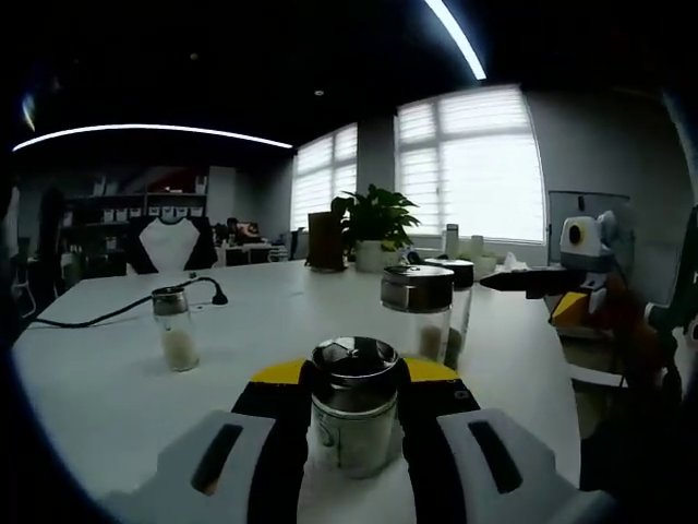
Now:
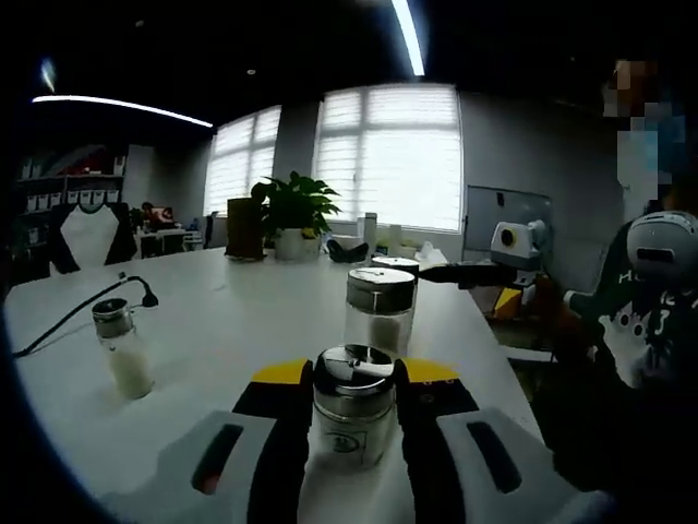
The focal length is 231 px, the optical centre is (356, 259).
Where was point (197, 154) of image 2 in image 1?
[280, 173]
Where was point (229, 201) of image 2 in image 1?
[310, 215]
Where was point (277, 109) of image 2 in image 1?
[354, 127]
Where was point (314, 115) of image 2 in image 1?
[390, 130]
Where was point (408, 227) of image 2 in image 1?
[491, 239]
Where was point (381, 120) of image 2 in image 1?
[455, 130]
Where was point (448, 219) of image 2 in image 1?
[532, 230]
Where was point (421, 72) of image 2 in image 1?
[482, 76]
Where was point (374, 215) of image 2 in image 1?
[455, 227]
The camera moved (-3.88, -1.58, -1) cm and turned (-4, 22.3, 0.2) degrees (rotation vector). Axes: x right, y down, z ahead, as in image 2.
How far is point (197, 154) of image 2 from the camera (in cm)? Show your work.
Match in image 1: (280, 173)
Lens distortion: too large to triangulate
Estimated depth: about 331.4 cm
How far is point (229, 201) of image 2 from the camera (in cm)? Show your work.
Match in image 1: (310, 215)
Lens distortion: too large to triangulate
Estimated depth: about 88.3 cm
